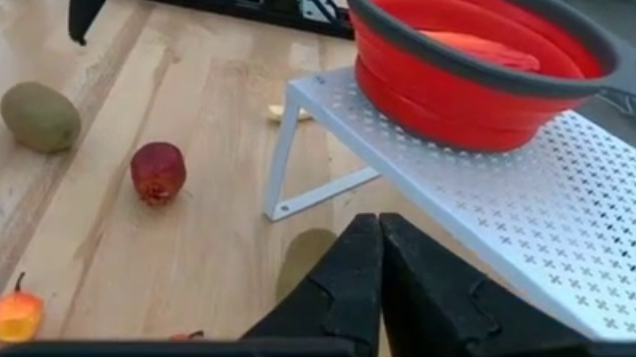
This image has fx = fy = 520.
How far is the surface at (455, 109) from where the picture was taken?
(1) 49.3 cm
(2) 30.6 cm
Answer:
(2)
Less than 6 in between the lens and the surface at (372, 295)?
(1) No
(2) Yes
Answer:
(2)
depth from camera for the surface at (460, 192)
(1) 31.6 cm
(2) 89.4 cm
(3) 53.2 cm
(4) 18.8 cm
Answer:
(1)
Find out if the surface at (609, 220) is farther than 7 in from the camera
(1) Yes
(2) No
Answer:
(1)
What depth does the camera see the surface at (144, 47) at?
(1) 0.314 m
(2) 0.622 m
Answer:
(2)
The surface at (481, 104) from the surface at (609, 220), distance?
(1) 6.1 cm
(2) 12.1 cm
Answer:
(2)
